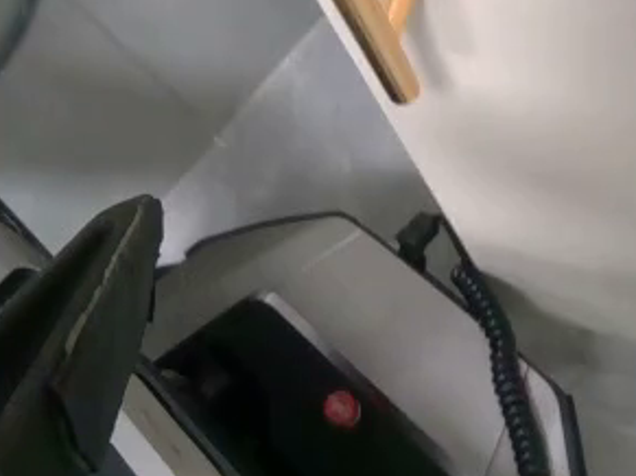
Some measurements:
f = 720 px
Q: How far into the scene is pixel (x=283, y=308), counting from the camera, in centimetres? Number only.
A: 62.3
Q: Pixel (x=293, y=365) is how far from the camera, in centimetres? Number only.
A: 60.3
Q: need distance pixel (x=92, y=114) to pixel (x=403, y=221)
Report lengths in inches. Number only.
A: 14.9
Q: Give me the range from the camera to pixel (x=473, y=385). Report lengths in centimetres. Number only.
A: 53.1
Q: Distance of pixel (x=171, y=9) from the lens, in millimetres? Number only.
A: 828
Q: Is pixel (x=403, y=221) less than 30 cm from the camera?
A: No.
